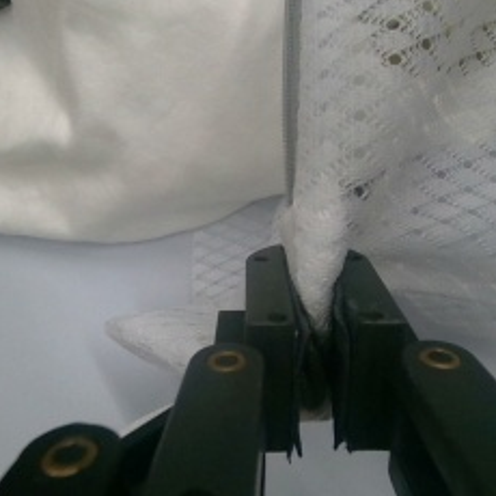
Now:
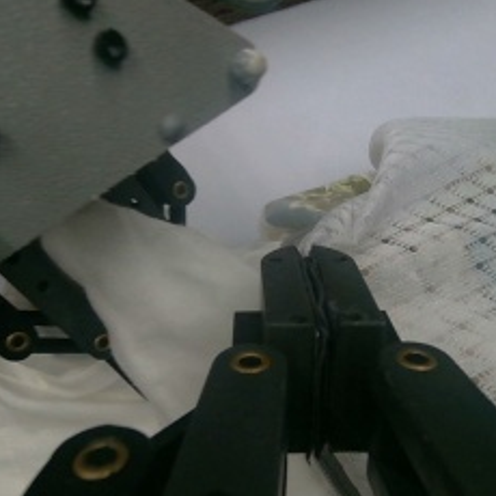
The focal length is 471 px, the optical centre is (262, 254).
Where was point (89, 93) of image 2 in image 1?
out of view
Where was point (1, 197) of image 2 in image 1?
out of view
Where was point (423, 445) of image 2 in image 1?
on the gripper
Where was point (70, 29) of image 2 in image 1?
out of view
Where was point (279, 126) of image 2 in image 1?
out of view
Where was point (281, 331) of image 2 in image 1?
on the gripper
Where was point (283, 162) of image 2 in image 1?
out of view
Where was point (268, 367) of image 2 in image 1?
on the gripper
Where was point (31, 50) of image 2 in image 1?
out of view
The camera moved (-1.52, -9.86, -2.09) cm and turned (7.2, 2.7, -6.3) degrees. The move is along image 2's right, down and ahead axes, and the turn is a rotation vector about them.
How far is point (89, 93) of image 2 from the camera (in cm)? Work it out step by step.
In image 1: out of view, so can't triangulate
Depth by eye: about 7.6 cm
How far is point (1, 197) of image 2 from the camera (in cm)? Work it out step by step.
In image 1: out of view, so can't triangulate
Depth by eye: about 7.6 cm
